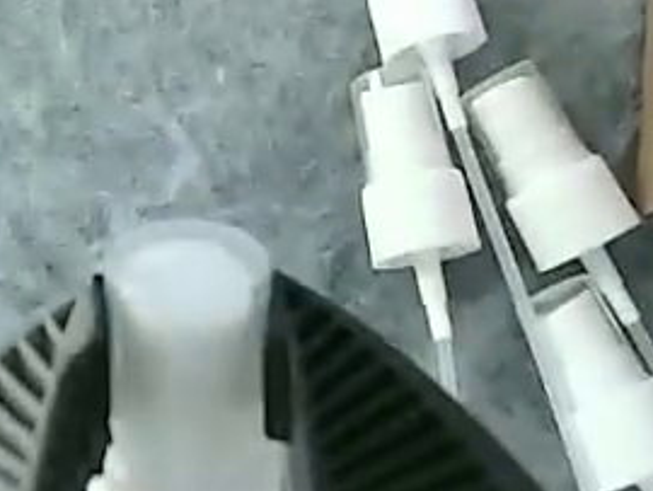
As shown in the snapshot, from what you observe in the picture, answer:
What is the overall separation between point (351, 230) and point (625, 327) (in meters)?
0.06

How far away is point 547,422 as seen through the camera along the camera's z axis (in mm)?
229

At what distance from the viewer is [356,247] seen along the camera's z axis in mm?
233

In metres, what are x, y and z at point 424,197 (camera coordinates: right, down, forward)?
(0.020, -0.010, 0.221)

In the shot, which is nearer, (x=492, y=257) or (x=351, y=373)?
(x=351, y=373)

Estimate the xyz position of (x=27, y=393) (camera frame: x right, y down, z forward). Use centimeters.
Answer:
(-3.1, 1.5, 11.1)

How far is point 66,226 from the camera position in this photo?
235mm

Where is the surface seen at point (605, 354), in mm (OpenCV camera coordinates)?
(54, 21, 217)

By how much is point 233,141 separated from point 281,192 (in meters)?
0.02

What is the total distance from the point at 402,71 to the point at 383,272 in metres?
0.04

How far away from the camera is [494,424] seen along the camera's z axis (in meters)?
0.23

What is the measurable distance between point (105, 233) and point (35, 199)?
0.02 m

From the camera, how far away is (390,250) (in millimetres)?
219

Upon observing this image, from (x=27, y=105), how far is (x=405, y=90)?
84 mm

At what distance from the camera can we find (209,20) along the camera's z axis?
0.24 meters

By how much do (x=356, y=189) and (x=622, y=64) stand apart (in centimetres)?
6.3

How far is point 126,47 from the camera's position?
0.786ft

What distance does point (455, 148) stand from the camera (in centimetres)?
23.2

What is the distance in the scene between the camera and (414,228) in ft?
0.72

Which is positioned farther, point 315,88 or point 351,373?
point 315,88
